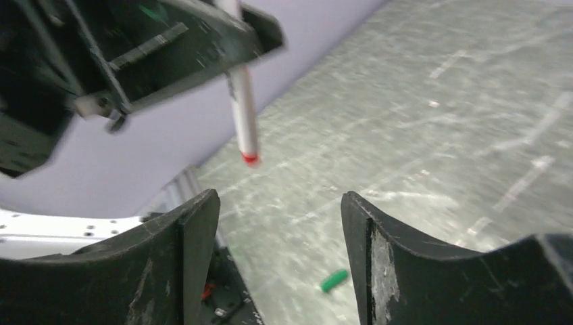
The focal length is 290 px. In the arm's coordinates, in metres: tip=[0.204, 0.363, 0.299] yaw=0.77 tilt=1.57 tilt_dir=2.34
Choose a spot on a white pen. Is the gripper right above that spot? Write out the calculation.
White pen: at (239, 77)
Where the gripper would land: (399, 317)
Offset right in the image ≈ 0.004 m
Offset up in the image ≈ 0.035 m
Image right, in the arm's axes = (cos(yaw), sin(yaw)) = (cos(0.77), sin(0.77)) = (0.718, 0.696)
Image up, in the arm's axes = (-sin(yaw), cos(yaw)) = (-0.696, 0.718)
Move = offset right × image right + offset up × image up = 0.004 × (0.718, 0.696) + 0.035 × (-0.696, 0.718) = (-0.021, 0.028) m
Target = tip + move = (0.204, 0.363) + (-0.021, 0.028) = (0.183, 0.391) m
Distance to move = √((-0.021)² + 0.028²) = 0.035 m
Lined up (within 0.02 m)? 0.035 ≥ 0.02, so no
